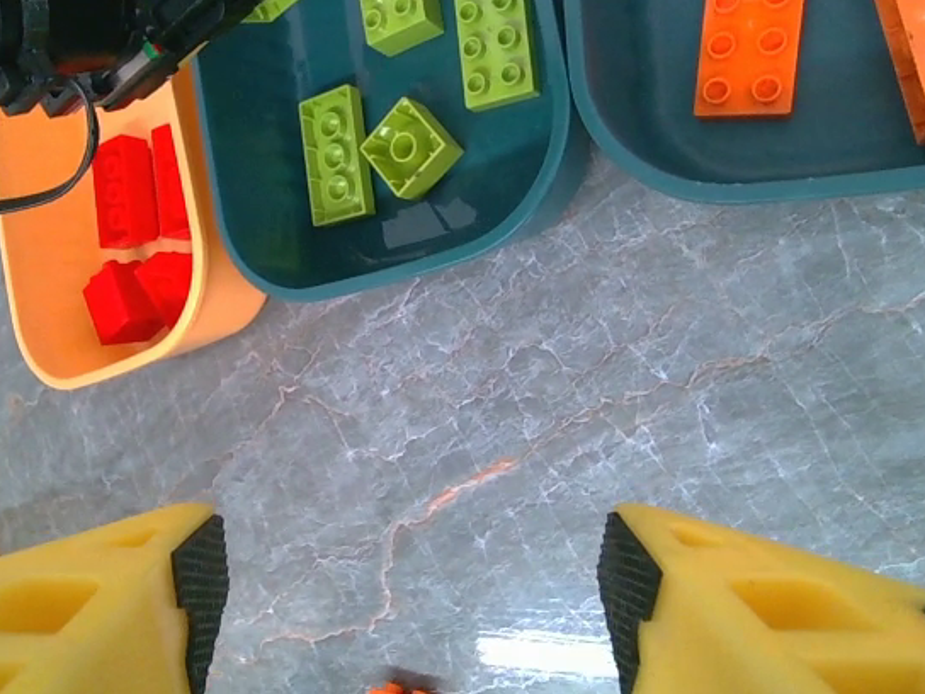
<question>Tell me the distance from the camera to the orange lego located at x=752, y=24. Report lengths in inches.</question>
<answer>9.1 inches</answer>
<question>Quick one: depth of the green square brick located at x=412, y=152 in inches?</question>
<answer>11.5 inches</answer>
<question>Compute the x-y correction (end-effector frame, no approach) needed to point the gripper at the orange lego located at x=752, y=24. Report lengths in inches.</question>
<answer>Right by 4.7 inches, up by 2.1 inches</answer>
